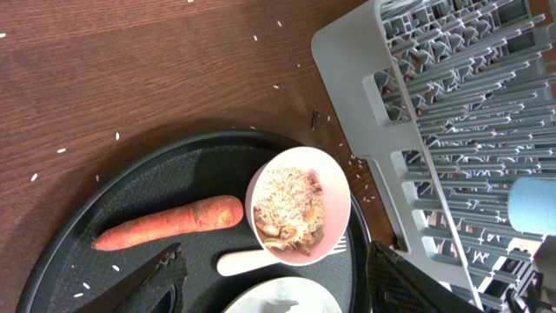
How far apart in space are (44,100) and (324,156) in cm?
25.9

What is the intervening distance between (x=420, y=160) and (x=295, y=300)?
0.724ft

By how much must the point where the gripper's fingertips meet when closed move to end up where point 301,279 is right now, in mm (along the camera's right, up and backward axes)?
(26, -105, -224)

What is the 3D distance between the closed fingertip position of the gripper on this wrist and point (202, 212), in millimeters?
180

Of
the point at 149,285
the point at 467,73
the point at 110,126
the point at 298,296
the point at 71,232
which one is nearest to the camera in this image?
the point at 149,285

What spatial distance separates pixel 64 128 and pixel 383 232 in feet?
1.32

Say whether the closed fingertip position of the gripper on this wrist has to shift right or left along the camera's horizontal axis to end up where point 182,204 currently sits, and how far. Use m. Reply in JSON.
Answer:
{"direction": "left", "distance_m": 0.095}

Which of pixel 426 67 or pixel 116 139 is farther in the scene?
pixel 426 67

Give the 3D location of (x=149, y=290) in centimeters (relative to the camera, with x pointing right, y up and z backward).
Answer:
(-3.2, -3.3, -7.0)

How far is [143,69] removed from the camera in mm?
272

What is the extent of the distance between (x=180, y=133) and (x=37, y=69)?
124 mm

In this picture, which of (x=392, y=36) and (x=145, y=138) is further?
(x=392, y=36)

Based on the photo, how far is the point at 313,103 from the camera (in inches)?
14.35

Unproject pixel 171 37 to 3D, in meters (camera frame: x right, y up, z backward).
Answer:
(-0.109, 0.121, -0.286)

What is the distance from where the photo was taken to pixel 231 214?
0.887 ft

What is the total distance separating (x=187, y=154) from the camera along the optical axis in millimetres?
282

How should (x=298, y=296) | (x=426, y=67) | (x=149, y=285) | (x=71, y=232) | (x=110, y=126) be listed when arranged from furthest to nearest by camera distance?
1. (x=426, y=67)
2. (x=298, y=296)
3. (x=110, y=126)
4. (x=71, y=232)
5. (x=149, y=285)

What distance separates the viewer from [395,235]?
41.4 centimetres

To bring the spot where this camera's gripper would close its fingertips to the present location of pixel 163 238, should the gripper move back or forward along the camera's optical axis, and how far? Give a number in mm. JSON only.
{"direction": "forward", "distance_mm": 173}

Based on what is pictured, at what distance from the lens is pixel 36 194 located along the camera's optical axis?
228mm

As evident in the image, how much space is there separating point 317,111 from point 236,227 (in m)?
0.18

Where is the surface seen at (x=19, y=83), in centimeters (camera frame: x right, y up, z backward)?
(-21.1, 6.0, -22.7)

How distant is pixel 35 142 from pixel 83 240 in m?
0.09

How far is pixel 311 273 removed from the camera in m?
0.35

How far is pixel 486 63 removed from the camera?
0.53 metres

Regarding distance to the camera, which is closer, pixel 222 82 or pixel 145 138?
pixel 145 138

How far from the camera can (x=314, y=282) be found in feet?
1.07
